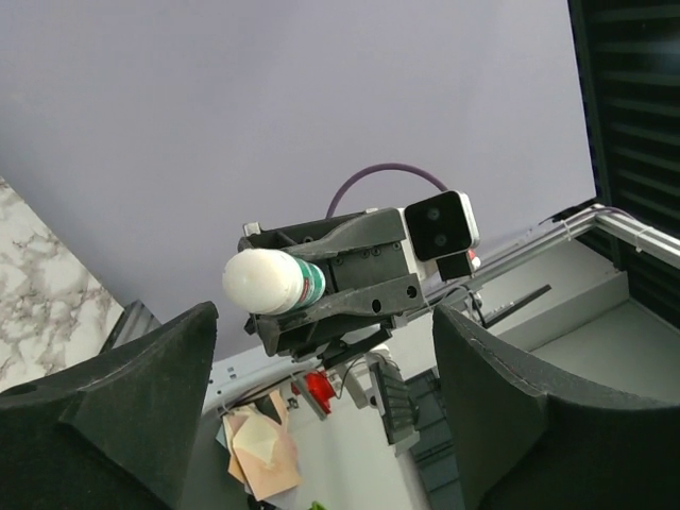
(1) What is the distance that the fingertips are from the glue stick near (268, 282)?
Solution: 4.6 centimetres.
